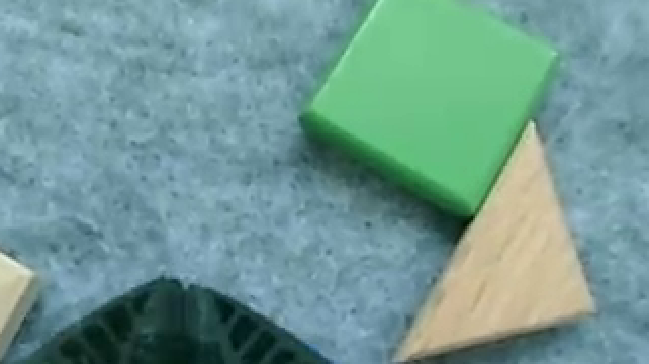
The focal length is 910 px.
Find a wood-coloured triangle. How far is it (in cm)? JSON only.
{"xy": [508, 257], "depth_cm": 15.6}
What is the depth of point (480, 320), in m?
0.154
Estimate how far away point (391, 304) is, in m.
0.164
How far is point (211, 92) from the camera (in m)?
0.176
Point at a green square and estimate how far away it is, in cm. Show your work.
Position in the image: (433, 92)
Edge pixels: (351, 45), (516, 138)
Apparent size = √((516 - 351)² + (138 - 45)²) = 189 px
Physical size ≈ 3.4 cm
Distance from the camera = focal length · physical size / apparent size = 910 · 3.4 / 189 = 16.4 cm
